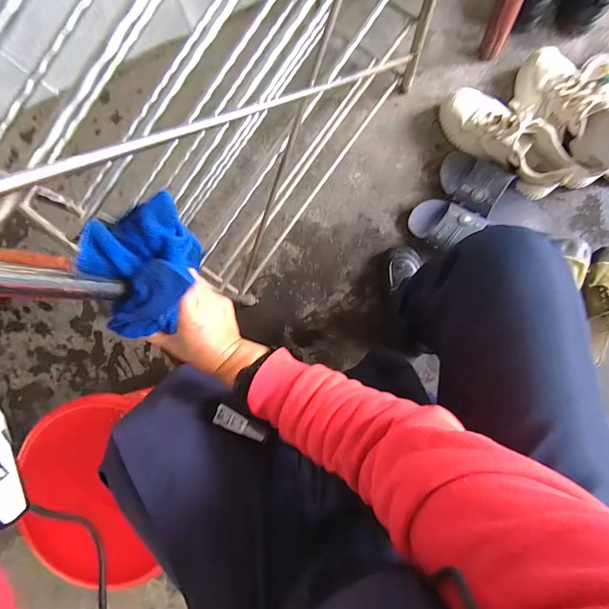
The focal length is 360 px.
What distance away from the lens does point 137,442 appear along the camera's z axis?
0.372m

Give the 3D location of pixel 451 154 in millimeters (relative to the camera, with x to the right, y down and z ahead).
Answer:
(313, -319, 760)

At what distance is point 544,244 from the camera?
14.00 inches

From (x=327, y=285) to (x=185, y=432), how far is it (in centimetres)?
49.4

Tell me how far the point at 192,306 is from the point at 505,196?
710 millimetres

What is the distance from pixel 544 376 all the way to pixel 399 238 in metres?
0.513

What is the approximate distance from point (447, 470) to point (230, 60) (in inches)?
21.67

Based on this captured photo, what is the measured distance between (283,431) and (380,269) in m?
0.529

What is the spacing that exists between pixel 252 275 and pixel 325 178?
0.873 ft

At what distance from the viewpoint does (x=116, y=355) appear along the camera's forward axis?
2.832ft

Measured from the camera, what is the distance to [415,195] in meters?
0.788

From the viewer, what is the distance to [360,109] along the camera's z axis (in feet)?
2.644

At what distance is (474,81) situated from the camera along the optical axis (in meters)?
0.780

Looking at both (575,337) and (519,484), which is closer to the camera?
(519,484)

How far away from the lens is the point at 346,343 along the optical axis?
80.7cm

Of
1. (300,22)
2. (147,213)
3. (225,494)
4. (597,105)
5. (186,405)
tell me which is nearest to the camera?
(147,213)

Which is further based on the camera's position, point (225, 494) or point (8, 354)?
point (8, 354)

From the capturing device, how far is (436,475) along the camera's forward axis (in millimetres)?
226

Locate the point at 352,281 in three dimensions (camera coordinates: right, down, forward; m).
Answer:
(0.110, -0.051, 0.809)

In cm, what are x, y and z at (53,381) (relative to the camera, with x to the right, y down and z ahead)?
(-62.1, 19.0, 88.4)

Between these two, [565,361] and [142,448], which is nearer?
[565,361]

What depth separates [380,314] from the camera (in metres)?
0.814

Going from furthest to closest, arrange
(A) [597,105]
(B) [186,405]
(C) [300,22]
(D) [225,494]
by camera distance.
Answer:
(A) [597,105] > (C) [300,22] > (B) [186,405] > (D) [225,494]
